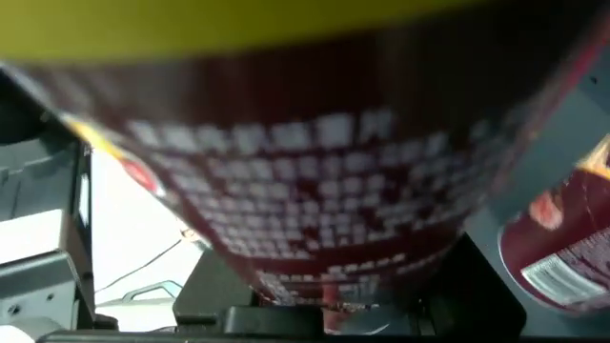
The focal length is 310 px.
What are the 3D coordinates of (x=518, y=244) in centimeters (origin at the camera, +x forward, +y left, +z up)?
(19.3, -13.0, -4.3)

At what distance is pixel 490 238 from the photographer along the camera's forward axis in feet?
0.722

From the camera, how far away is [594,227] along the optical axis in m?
0.143

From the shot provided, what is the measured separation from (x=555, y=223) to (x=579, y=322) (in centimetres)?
6.6

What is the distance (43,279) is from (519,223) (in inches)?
17.91

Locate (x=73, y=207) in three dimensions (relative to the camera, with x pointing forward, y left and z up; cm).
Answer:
(37.6, 28.1, -4.0)

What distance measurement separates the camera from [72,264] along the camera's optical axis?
349 millimetres

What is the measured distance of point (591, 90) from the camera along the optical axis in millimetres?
283

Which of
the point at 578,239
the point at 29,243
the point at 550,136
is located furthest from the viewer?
the point at 29,243

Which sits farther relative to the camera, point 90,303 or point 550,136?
point 90,303

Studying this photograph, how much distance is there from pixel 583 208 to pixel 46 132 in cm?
55.4

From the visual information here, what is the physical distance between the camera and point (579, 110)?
0.279 meters

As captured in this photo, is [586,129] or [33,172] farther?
[33,172]

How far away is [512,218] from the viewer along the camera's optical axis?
22.1 centimetres

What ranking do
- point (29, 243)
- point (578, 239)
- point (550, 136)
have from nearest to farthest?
point (578, 239)
point (550, 136)
point (29, 243)

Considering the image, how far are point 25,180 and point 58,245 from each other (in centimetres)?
11.3

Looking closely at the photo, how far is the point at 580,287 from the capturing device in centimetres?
15.8

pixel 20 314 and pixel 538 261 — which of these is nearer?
pixel 538 261

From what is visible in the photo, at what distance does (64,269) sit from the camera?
0.346 metres

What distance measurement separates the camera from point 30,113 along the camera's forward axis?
15.86 inches

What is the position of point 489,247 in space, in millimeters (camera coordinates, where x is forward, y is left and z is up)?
(219, -127, -51)

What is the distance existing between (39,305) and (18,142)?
211 mm

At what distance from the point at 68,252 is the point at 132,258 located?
0.986 metres
